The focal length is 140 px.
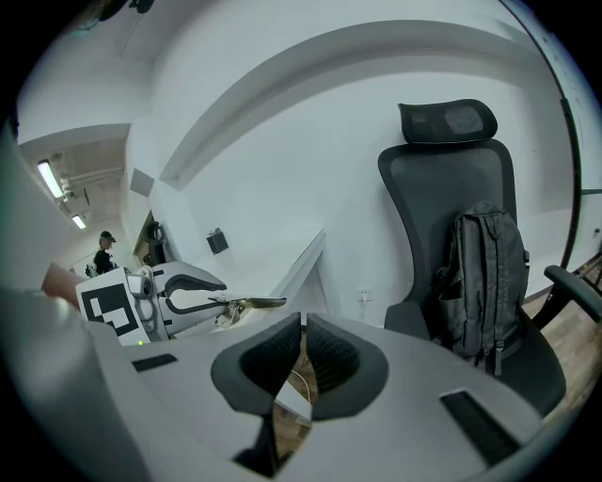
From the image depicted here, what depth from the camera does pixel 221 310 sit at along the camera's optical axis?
205mm

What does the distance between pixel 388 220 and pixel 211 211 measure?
3.658 ft

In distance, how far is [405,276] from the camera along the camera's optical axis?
24.30 inches

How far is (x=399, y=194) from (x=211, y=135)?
1.077 metres

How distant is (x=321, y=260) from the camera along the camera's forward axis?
0.716m

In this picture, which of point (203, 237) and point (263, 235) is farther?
point (203, 237)

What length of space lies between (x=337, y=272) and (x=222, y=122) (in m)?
1.097

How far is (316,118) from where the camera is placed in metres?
0.502

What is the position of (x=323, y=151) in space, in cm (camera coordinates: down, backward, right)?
(-39.3, -55.1, 9.4)

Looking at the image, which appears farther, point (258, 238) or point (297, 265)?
point (258, 238)

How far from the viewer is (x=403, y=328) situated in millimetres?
229

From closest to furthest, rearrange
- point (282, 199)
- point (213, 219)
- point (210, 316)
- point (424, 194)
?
point (210, 316) < point (424, 194) < point (282, 199) < point (213, 219)

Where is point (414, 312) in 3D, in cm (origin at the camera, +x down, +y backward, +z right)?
(15.8, -25.1, 25.4)

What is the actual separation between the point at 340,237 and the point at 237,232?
65.5cm

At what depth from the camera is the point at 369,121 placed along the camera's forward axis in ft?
1.450

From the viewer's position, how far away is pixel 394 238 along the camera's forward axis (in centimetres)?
58.0

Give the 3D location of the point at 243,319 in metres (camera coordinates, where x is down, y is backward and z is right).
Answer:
(0.133, -0.216, -0.099)

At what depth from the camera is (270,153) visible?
2.070 feet

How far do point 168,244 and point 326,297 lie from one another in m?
1.427

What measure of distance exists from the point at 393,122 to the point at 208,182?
1104mm

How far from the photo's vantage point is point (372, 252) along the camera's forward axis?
0.639 meters

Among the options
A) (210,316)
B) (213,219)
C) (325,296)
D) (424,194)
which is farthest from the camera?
(213,219)
